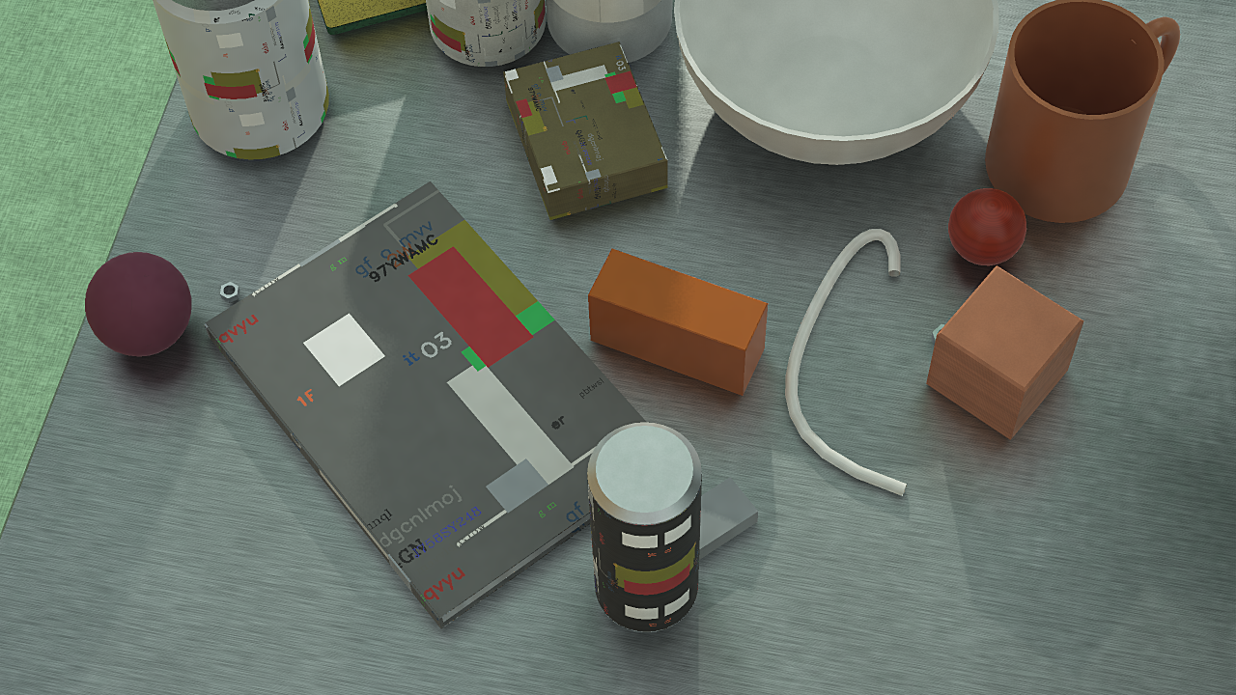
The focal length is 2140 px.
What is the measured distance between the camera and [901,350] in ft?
3.83

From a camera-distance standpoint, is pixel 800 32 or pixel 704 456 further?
pixel 800 32

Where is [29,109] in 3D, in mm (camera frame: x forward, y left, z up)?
(2256, 622, 251)

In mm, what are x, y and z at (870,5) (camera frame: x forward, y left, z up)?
(1273, -151, 204)

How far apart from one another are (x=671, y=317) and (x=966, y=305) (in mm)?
154

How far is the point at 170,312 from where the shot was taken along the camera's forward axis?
114.1 cm

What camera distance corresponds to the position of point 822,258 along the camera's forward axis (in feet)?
3.94

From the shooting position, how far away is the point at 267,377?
115.1cm

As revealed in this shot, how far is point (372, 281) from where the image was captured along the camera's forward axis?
1181 millimetres

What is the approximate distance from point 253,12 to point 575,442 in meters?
0.28

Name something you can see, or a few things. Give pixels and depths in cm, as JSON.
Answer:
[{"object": "ball", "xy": [987, 227], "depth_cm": 116.1}, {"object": "nut", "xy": [228, 288], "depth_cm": 119.4}]

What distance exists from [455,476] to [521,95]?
0.24m

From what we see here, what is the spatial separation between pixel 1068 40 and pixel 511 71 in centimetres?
31.6

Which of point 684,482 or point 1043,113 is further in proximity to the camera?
point 1043,113

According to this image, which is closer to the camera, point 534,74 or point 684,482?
point 684,482

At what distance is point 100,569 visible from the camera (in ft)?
3.64

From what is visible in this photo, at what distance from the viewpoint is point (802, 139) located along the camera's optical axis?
3.791 ft

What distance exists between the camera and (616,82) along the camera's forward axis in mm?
1229
